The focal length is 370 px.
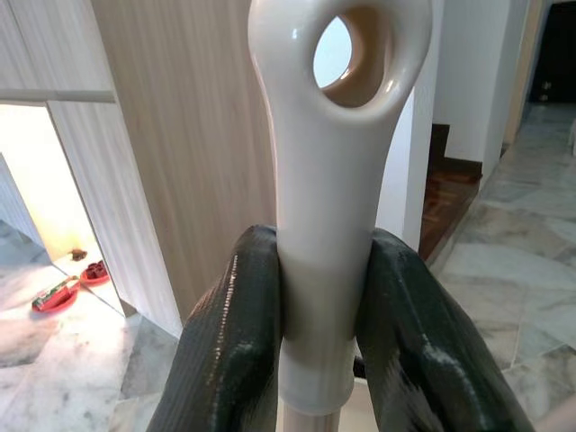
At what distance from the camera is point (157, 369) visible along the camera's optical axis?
109.3 cm

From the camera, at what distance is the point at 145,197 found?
2.753 feet

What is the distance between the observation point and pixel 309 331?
83 millimetres

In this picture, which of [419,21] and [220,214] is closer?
[419,21]

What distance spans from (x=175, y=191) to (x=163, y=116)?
0.583 feet

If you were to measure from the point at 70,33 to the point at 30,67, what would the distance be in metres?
0.275

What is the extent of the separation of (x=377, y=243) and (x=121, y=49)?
0.819 metres

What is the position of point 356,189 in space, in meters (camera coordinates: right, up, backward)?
(0.012, 0.005, -0.068)

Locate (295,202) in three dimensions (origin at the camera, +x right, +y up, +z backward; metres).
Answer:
(0.001, 0.003, -0.069)

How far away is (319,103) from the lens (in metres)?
0.060

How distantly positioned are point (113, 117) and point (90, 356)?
0.809 m

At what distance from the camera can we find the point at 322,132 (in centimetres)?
6.2

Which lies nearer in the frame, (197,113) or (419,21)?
(419,21)

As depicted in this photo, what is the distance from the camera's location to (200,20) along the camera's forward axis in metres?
0.849

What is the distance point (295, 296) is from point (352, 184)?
0.091 feet

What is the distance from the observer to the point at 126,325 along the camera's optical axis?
4.196ft

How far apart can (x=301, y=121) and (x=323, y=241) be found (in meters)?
0.023

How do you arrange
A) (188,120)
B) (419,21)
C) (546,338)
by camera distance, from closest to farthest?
(419,21) < (188,120) < (546,338)

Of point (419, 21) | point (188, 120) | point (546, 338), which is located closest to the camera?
point (419, 21)

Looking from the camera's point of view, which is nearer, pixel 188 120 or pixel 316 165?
pixel 316 165

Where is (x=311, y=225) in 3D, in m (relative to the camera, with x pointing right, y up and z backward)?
(0.004, -0.002, -0.070)

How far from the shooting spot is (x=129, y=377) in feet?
3.523

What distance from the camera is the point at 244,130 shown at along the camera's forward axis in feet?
3.375
